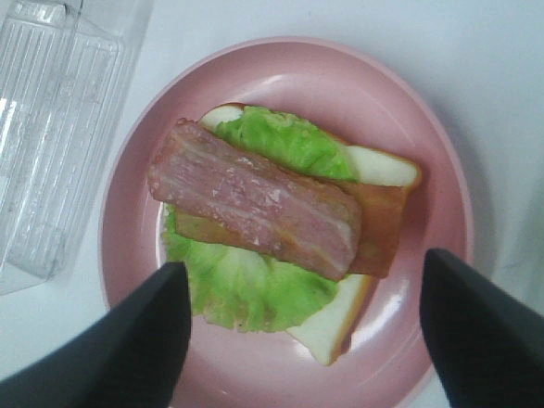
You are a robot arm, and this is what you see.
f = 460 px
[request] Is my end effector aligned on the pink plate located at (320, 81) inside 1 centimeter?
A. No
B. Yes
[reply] A
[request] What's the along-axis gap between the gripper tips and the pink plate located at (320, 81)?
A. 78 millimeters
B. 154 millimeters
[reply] B
